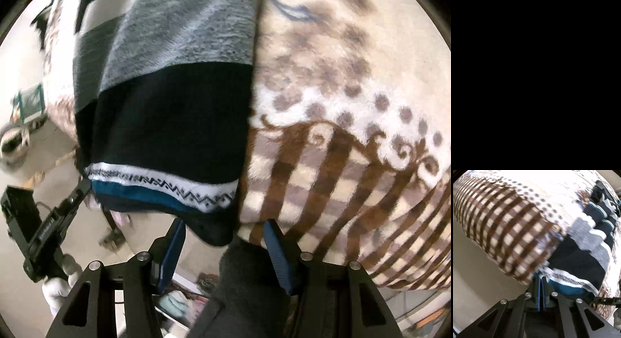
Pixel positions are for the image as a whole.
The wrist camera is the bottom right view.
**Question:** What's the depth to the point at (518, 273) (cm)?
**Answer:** Approx. 17.1 cm

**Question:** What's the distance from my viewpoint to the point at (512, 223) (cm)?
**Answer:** Approx. 14.7 cm

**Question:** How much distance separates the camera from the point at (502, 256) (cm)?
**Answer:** Approx. 16.5 cm

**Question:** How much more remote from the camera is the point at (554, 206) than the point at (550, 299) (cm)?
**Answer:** Approx. 10.0 cm

